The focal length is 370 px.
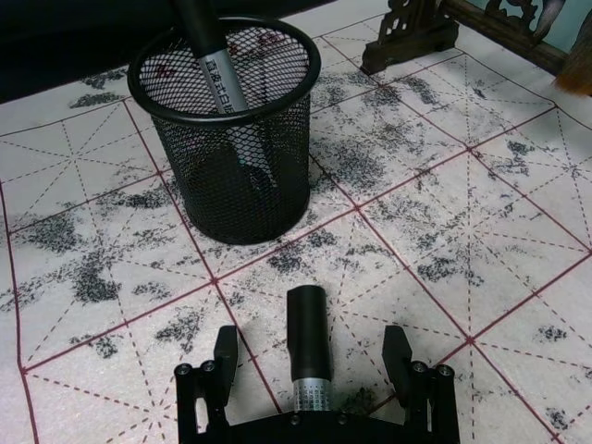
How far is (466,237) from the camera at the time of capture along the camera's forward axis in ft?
0.742

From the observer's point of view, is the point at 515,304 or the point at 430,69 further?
the point at 430,69

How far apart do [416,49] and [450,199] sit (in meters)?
0.172

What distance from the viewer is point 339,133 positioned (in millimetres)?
285

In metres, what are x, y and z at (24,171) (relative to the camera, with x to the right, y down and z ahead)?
(-0.199, -0.037, 0.267)

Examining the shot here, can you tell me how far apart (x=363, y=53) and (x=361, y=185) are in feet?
0.482

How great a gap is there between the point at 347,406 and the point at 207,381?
76mm

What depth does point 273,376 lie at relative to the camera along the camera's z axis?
18.2 cm

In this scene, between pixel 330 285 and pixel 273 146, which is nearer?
pixel 273 146

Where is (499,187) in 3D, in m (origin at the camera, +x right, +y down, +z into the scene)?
(0.142, -0.024, 0.249)

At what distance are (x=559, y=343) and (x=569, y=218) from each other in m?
0.089

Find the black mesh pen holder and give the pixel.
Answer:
(242, 181)

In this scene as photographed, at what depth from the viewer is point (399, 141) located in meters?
0.278

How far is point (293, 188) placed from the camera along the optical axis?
21.3 cm

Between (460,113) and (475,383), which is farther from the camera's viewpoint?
(460,113)

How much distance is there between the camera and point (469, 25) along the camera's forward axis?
0.278 meters

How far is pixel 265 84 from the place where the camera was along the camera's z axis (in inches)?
8.82

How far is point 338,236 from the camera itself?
229 millimetres
